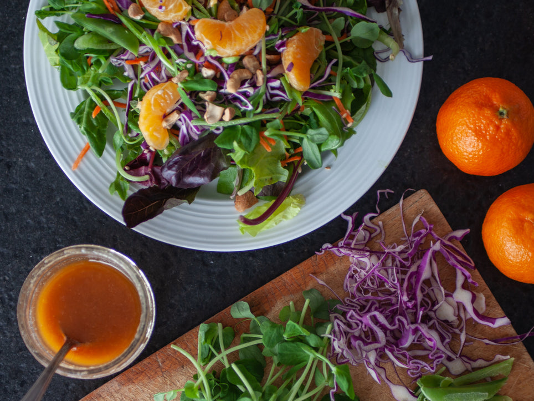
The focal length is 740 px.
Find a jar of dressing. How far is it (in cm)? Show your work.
Location: (86, 310)
Endpoints: (19, 296), (153, 324)
Span in pixels = sqrt((153 - 19)**2 + (324 - 296)**2) = 137 px
Real span ~ 8.0 cm
Depth = focal length * real span / span in pixels = 740 * 8.0 / 137 = 43.2 cm
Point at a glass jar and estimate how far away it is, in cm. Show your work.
Location: (51, 272)
Endpoints: (18, 299), (153, 316)
Span in pixels = sqrt((153 - 18)**2 + (316 - 299)**2) = 136 px
Real span ~ 8.0 cm
Depth = focal length * real span / span in pixels = 740 * 8.0 / 136 = 43.5 cm
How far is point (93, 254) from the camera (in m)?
0.439
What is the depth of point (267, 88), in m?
0.385
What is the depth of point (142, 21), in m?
0.375
